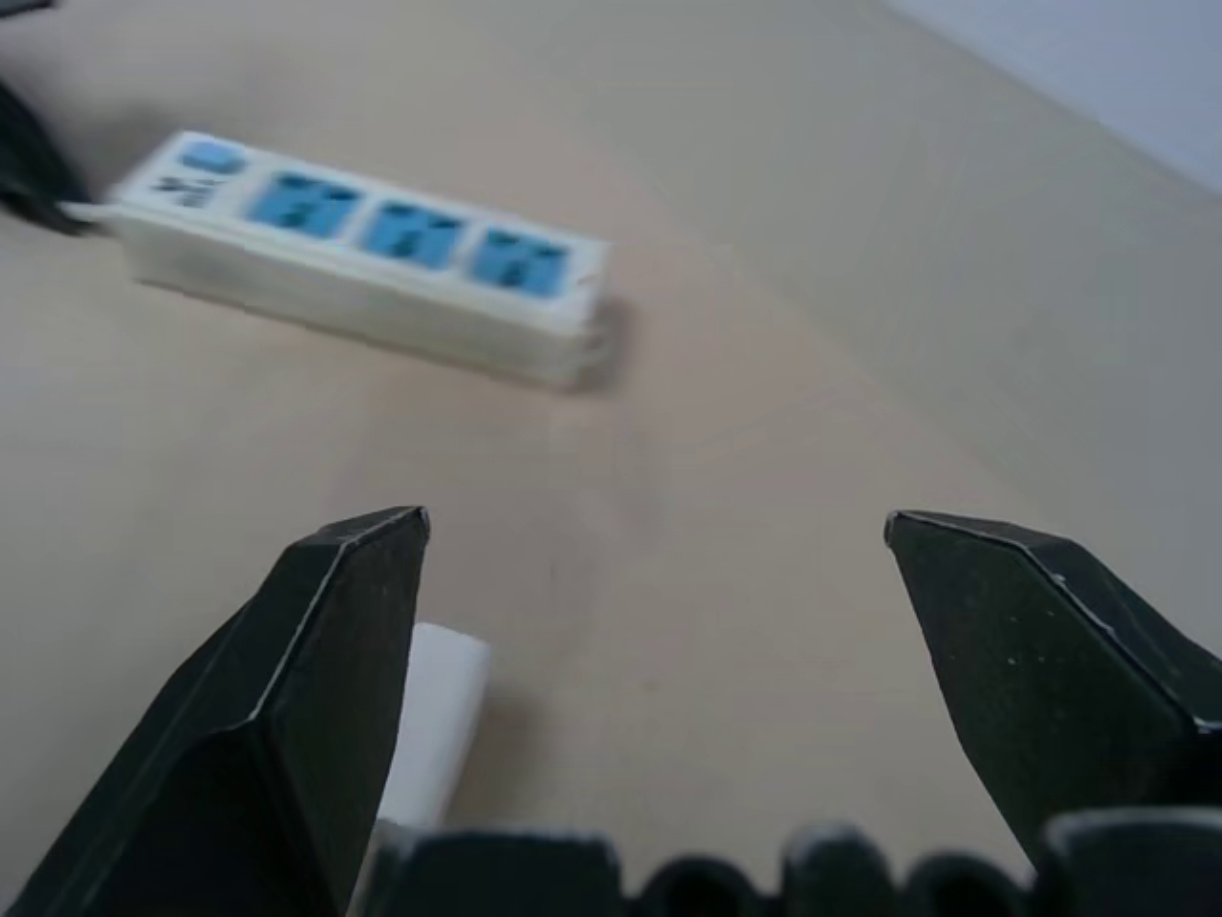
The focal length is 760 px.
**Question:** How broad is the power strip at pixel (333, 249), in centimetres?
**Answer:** roughly 5.8cm

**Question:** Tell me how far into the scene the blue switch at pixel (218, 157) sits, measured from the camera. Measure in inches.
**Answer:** Roughly 10.4in.

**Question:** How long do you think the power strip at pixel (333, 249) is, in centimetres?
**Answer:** It's 16.5cm long.

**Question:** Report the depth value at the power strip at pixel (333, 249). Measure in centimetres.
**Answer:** The power strip at pixel (333, 249) sits about 25.1cm away.

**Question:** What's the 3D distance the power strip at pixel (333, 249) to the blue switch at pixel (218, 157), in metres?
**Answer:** About 0.060m, straight-line.

